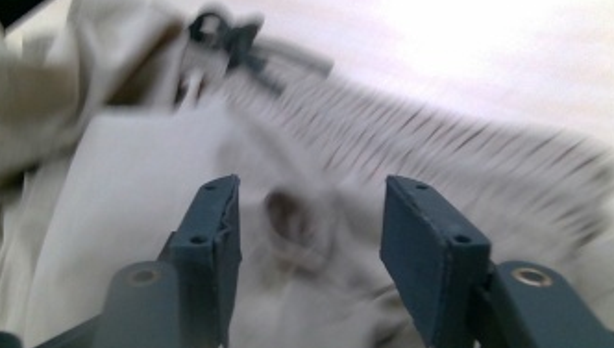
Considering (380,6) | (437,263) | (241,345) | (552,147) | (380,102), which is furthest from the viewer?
(380,6)

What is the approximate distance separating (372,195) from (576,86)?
110 millimetres

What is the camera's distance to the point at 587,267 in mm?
133

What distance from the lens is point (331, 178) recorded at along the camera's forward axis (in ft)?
0.611

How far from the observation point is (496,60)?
0.220m

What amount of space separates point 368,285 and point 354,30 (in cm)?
18.0

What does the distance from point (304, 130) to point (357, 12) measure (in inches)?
4.69

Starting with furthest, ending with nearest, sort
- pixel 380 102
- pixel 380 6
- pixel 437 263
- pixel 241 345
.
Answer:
pixel 380 6, pixel 380 102, pixel 241 345, pixel 437 263

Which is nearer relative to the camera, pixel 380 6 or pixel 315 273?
pixel 315 273

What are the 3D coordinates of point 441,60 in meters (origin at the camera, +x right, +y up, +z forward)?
(0.074, 0.063, 0.231)

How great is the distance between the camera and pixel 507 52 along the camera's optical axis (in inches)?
8.68

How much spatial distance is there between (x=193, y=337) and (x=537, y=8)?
0.828 ft

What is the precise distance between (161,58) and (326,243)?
18.2 cm

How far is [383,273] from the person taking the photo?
0.156m

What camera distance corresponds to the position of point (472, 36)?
0.774ft

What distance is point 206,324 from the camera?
0.240 ft

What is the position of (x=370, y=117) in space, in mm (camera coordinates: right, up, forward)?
(32, 29, 208)

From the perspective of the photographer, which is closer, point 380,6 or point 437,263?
point 437,263

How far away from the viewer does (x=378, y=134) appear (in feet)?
0.654

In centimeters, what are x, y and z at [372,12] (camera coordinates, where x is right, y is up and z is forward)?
(4.3, 10.9, 27.6)

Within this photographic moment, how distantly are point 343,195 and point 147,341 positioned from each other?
0.441 ft

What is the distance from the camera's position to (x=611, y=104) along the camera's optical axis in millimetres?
186

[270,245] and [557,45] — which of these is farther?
[557,45]
